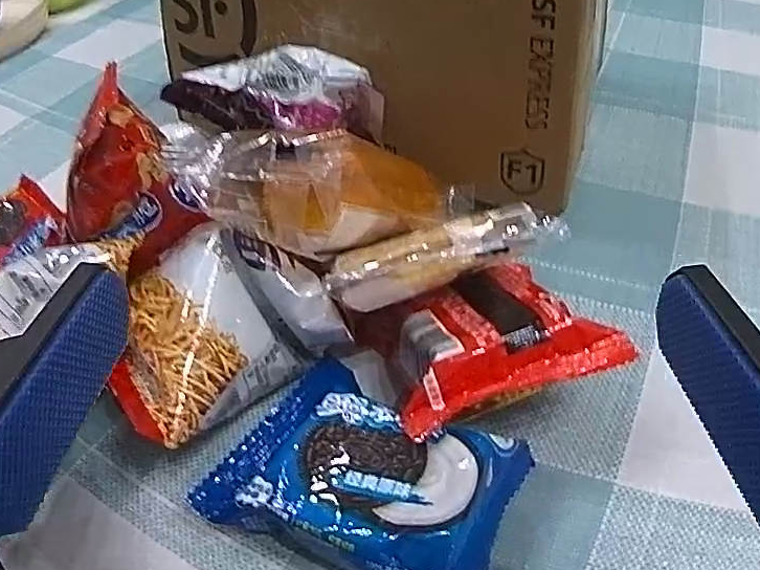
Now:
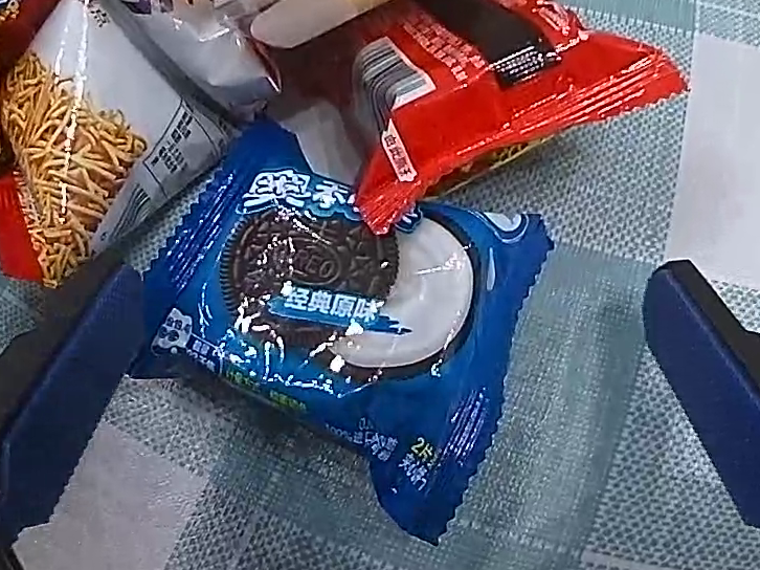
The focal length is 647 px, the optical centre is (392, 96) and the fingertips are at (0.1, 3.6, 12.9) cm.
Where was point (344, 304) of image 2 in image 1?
[386, 484]
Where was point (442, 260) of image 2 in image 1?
[457, 462]
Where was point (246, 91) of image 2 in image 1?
[325, 336]
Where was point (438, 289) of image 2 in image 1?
[452, 480]
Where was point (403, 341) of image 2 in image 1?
[426, 510]
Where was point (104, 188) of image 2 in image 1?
[216, 386]
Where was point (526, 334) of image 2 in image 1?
[509, 522]
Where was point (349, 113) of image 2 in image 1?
[392, 360]
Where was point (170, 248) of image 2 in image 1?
[254, 436]
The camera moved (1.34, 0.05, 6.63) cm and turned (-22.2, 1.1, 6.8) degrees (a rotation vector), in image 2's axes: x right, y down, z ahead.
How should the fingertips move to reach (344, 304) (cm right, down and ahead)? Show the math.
In image 1: (386, 484)
Lens distortion: too large to triangulate
Depth by eye ≈ 12.1 cm
Right of the camera = (x - centre x) * depth / focal length = (344 - 392) * 12.1 / 647 = -0.9 cm
Down from the camera = (y - centre y) * depth / focal length = (304 - 96) * 12.1 / 647 = 3.9 cm
From the fingertips = (right, down, depth) - fingertips = (-0.9, 3.9, 12.1) - (0.1, 3.6, 12.9) = (-1.0, 0.3, -0.8) cm
Is that point where the fingertips would close? yes
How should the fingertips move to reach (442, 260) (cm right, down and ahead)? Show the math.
In image 1: (457, 462)
Lens distortion: too large to triangulate
Depth by eye ≈ 12.4 cm
Right of the camera = (x - centre x) * depth / focal length = (442 - 392) * 12.4 / 647 = 1.0 cm
Down from the camera = (y - centre y) * depth / focal length = (260 - 96) * 12.4 / 647 = 3.1 cm
From the fingertips = (right, down, depth) - fingertips = (1.0, 3.1, 12.4) - (0.1, 3.6, 12.9) = (0.9, -0.5, -0.5) cm
Is that point where the fingertips would close? yes
